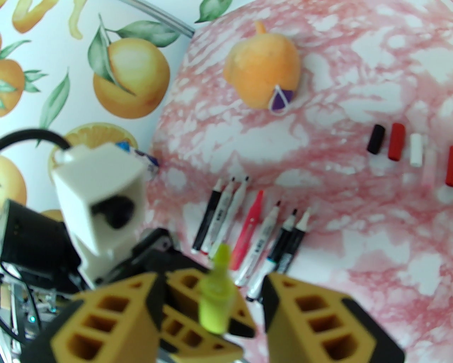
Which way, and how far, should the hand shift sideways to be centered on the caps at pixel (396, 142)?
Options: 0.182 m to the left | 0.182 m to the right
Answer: 0.182 m to the right
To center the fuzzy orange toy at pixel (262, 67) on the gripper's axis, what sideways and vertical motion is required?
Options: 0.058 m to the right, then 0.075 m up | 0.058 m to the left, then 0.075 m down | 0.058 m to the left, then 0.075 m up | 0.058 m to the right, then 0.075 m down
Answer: 0.058 m to the right, then 0.075 m up
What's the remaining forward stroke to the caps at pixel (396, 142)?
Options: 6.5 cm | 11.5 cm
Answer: 11.5 cm
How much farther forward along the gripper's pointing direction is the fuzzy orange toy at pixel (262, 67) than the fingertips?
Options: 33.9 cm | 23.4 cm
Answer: 23.4 cm
